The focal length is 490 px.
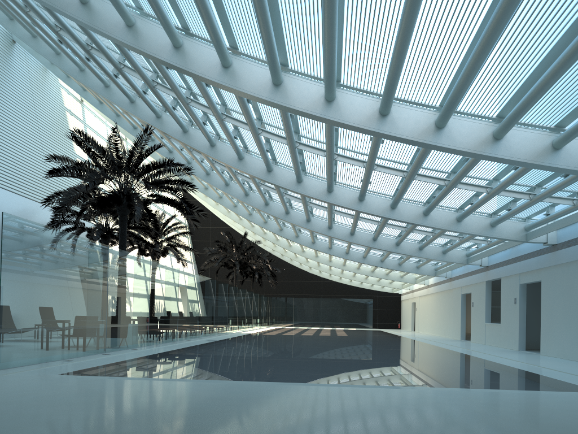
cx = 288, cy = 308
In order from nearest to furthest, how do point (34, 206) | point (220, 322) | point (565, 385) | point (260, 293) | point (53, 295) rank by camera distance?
point (565, 385)
point (53, 295)
point (34, 206)
point (220, 322)
point (260, 293)

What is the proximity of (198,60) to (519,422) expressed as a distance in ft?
25.1

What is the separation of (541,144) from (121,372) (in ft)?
26.6

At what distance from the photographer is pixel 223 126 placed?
12.2 m

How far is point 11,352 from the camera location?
850cm

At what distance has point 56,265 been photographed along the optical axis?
32.3 feet

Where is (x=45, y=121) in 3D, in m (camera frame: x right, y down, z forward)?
(-11.56, -8.86, 23.35)

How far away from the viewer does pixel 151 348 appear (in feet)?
46.3

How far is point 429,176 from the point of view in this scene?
37.2 ft

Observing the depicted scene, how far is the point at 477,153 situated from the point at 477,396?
4.16m

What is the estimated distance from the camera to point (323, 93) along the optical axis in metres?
8.41

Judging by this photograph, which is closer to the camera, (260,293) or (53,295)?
(53,295)

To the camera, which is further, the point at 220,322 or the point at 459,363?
the point at 220,322

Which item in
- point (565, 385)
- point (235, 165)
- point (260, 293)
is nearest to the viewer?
point (565, 385)

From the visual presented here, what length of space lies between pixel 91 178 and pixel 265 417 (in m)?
11.2

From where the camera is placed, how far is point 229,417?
4864 mm

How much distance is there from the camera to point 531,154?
8.10m

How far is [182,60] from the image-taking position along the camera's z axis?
863cm

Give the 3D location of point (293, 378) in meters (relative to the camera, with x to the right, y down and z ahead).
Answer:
(0.08, 1.18, 8.36)

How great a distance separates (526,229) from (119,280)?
11320mm

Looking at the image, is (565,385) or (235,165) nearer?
(565,385)

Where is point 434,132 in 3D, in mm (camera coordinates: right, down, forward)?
(2434, -2947, 8243)

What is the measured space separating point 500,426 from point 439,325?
2527 centimetres
